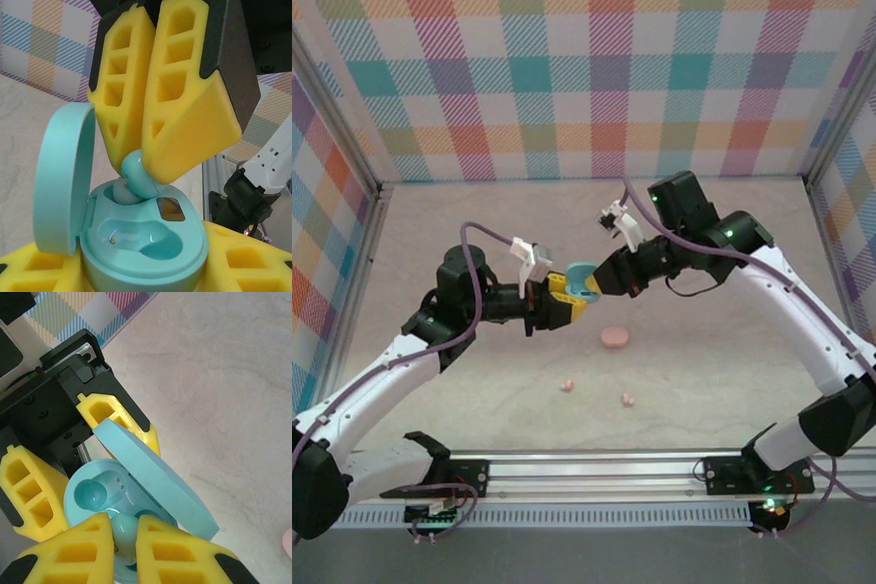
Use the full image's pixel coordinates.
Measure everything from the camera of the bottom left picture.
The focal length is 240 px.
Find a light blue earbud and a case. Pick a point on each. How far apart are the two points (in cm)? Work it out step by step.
Light blue earbud: pixel (125, 528), depth ≈ 8.6 cm
Case: pixel (89, 493), depth ≈ 11.6 cm
Gap in the image plane ≈ 1.8 cm
Depth gap = 11.6 - 8.6 = 3.0 cm
Distance = √(gap in the image plane² + depth gap²) = √(1.8² + 3.0²) = 3.5 cm
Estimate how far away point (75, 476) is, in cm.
11.5
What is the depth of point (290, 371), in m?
0.360
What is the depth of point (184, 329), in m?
0.501
